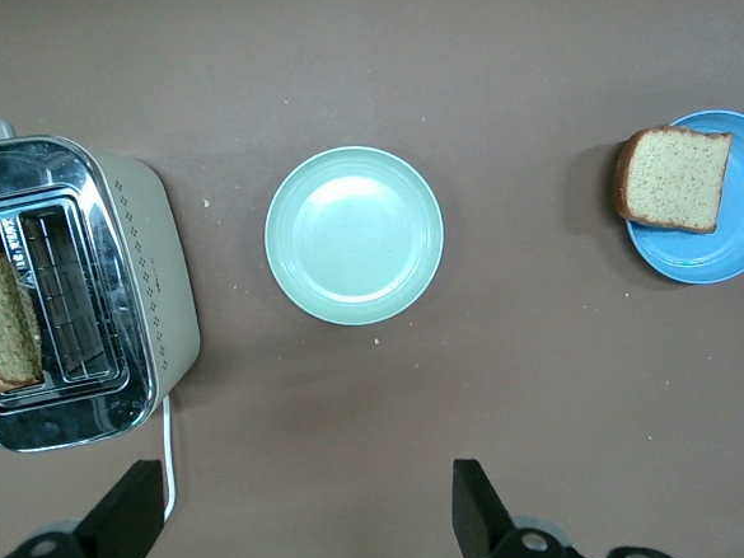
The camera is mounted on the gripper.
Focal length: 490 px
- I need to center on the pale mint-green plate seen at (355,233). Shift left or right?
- right
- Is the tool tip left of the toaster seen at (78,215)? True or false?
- false
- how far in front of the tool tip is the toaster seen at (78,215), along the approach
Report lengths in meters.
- 0.223 meters
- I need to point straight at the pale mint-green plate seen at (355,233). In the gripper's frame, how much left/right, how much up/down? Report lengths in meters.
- right 0.026 meters, up 0.085 meters
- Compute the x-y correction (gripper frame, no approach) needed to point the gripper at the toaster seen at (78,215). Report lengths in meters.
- left 0.193 meters, up 0.096 meters
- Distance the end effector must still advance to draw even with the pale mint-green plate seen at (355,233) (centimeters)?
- 41.2 centimeters
